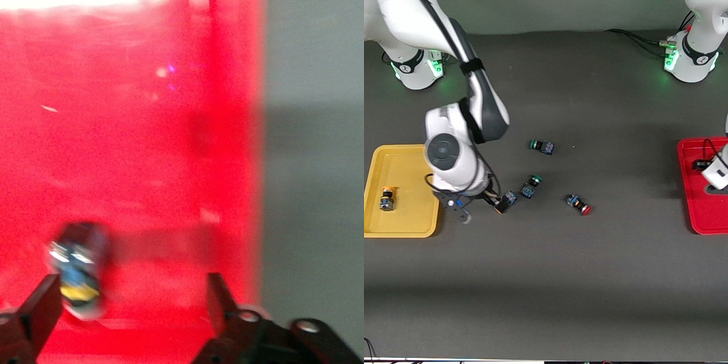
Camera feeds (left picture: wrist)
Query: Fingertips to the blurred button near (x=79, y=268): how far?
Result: around 5.9cm
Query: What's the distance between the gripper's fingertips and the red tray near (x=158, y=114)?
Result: around 11.0cm
